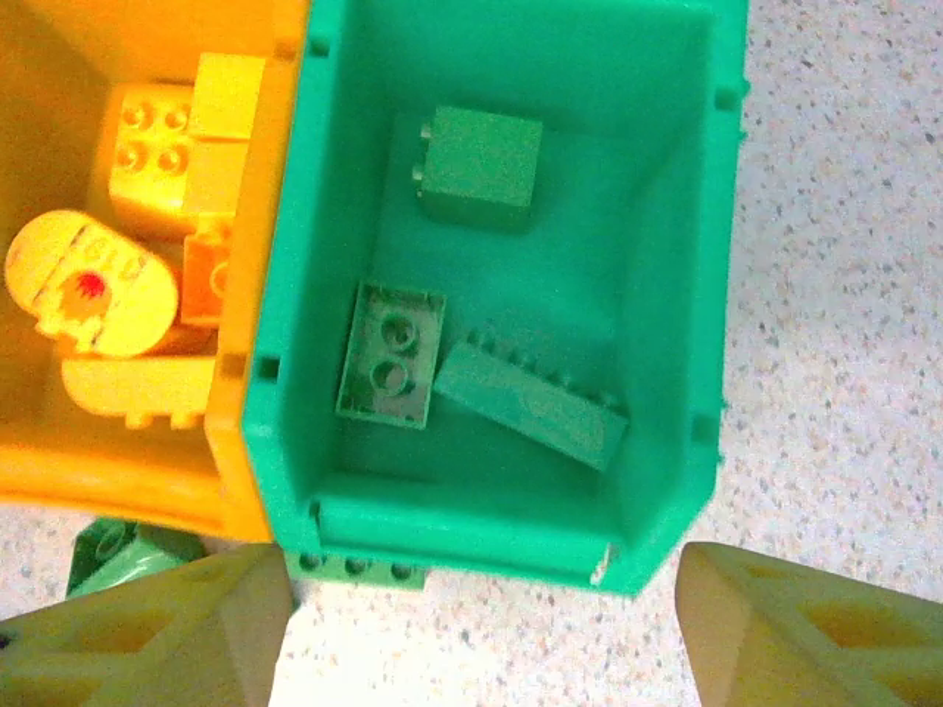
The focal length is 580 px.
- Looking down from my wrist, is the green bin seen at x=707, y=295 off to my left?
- No.
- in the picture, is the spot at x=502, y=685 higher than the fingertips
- No.
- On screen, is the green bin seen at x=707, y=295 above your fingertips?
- Yes.
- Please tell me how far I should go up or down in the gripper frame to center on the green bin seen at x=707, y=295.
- 21mm up.
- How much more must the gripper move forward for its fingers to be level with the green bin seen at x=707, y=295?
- Around 74mm.
